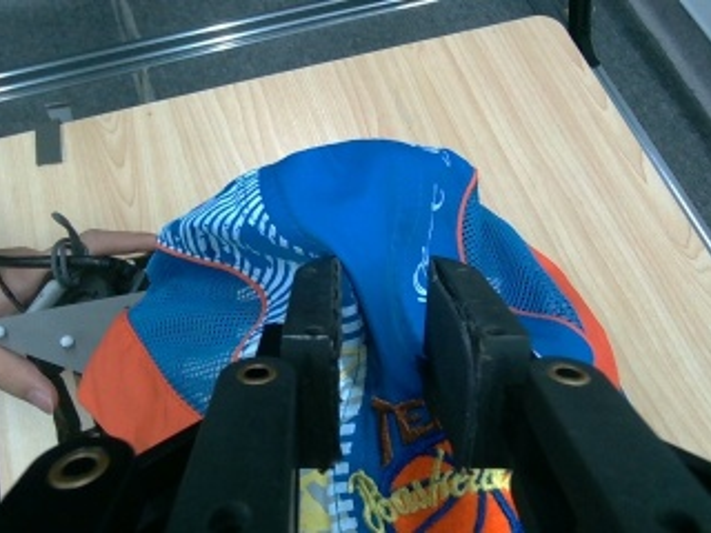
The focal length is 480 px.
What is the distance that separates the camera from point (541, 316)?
5.08 inches

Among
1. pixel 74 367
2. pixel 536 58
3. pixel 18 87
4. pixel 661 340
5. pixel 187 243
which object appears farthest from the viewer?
pixel 18 87

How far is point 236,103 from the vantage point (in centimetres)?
44.7

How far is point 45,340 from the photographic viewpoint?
219 mm

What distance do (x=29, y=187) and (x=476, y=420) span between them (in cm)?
44.8

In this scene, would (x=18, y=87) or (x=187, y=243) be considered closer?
(x=187, y=243)

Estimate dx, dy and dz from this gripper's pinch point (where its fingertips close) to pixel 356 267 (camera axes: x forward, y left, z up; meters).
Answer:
(0.004, 0.005, 0.006)

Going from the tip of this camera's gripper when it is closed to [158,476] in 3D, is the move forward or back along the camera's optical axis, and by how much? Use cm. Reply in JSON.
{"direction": "back", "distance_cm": 4.9}

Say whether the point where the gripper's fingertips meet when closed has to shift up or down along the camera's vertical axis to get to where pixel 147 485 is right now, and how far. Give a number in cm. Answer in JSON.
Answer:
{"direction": "down", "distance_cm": 2.2}

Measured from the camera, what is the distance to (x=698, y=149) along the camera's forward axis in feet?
4.072

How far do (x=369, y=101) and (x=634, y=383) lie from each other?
1.100 ft

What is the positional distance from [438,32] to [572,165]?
3.386ft

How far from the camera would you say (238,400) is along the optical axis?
63 millimetres

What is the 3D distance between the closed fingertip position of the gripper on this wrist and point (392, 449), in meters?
0.034

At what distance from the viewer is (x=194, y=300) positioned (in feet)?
0.559

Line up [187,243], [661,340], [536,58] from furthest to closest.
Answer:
[536,58] → [661,340] → [187,243]

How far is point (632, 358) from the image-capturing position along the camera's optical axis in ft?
1.303

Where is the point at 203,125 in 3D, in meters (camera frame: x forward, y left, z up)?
(0.436, 0.139, 0.129)

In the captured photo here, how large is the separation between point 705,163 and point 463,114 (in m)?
1.092

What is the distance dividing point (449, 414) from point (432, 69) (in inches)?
18.12

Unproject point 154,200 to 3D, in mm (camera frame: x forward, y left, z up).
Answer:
(406, 172, 56)

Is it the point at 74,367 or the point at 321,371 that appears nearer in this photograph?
the point at 321,371

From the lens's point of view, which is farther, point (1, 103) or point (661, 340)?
point (1, 103)

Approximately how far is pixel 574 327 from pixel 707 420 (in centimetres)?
35.8

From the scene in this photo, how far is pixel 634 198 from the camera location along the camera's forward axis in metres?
0.452

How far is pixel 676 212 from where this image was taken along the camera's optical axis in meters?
0.452

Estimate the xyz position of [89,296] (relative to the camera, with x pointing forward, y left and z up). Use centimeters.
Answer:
(25.7, 14.4, -1.6)
